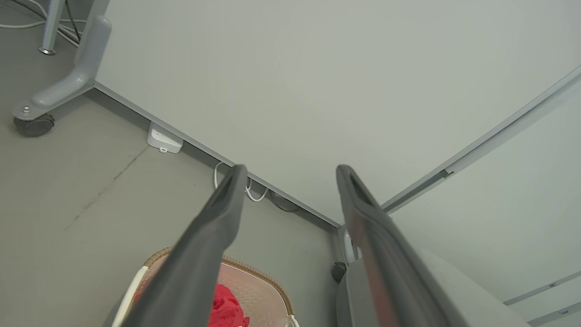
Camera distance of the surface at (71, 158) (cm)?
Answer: 54.0 cm
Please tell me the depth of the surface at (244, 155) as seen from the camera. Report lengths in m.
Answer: 0.744 m
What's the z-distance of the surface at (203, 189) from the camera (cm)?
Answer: 72.6 cm
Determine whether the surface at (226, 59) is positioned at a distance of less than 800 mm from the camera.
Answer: Yes
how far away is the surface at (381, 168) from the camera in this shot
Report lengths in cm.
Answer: 76.5 cm
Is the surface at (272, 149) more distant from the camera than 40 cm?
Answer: Yes
